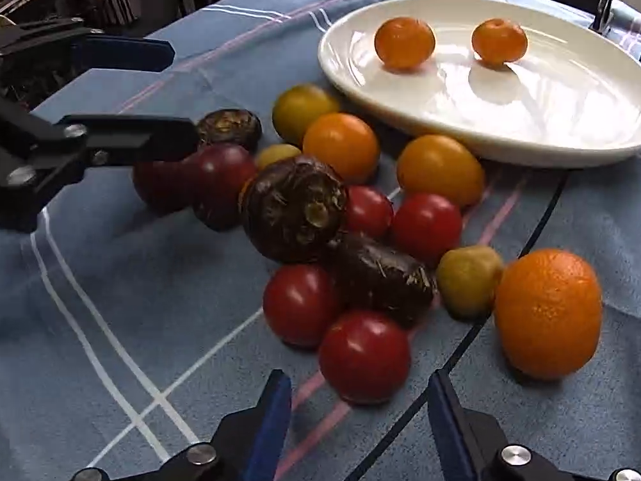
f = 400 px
1. Of the small red tomato @ 363,354 and the large orange @ 548,308, how many sit further left in the photo than the large orange @ 548,308: one or none?
One
2. Does moving the large orange @ 548,308 leftward, as the camera sees it, eat into the gap between it and the small red tomato @ 363,354?
Yes
